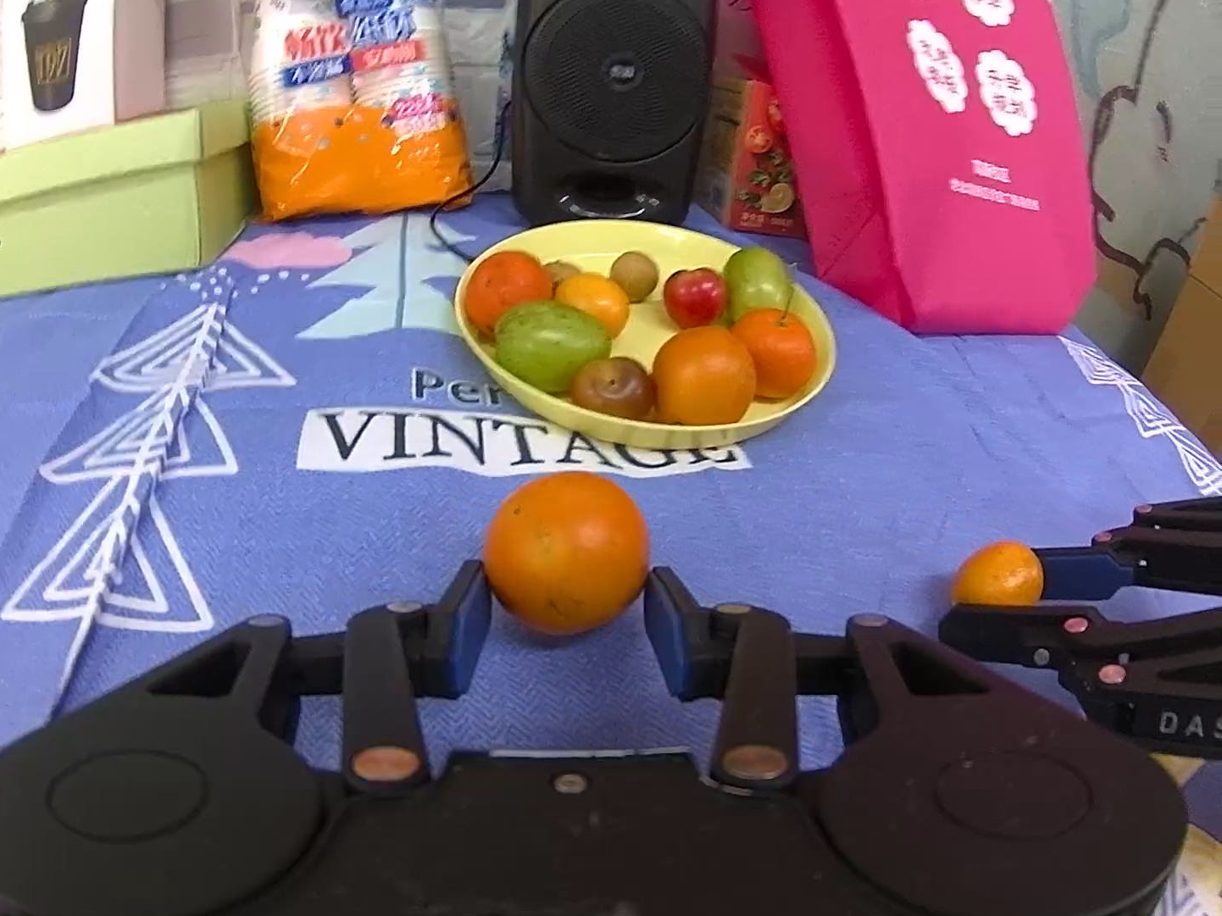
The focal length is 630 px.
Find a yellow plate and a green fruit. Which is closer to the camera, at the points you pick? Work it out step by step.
Yellow plate: pixel (588, 243), depth ≈ 36.2 cm
Green fruit: pixel (546, 339), depth ≈ 24.6 cm
Depths: 24.6 < 36.2
Closer: green fruit
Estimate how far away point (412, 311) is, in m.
0.300
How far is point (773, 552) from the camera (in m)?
0.203
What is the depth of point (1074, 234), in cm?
38.2
